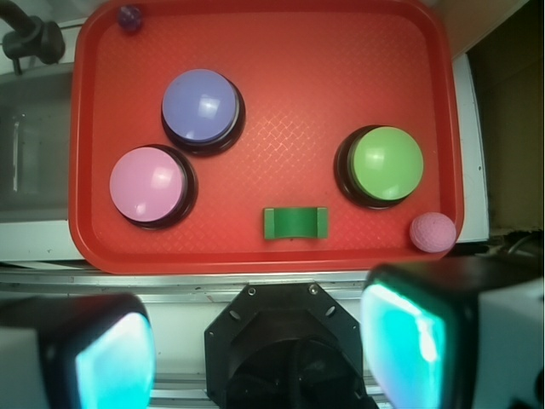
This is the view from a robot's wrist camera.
> Give the depth of the point at (111,38) relative to the camera. In centimetres, please.
around 29.6 cm
> Depth estimate for the red tray at (341,50), please. In centimetres, please. If something is missing from the image, reply "missing".
around 30.3 cm
> How far off is the green button from whoever took this picture in centimetres? If something is missing from the image, reply "missing".
around 26.6 cm
